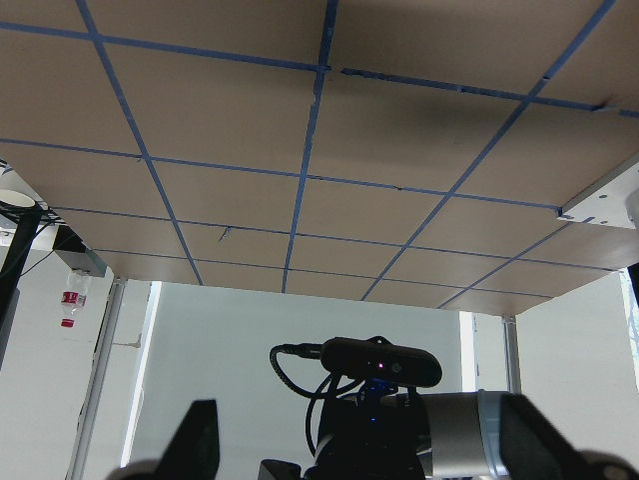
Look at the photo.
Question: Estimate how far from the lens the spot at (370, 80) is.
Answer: 20.3 in, roughly.

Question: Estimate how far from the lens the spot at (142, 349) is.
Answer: 91.1 in, roughly.

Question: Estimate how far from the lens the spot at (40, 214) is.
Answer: 41.9 in, roughly.

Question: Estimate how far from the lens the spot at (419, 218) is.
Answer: 33.1 in, roughly.

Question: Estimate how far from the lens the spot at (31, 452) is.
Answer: 84.6 in, roughly.

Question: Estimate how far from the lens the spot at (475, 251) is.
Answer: 38.4 in, roughly.

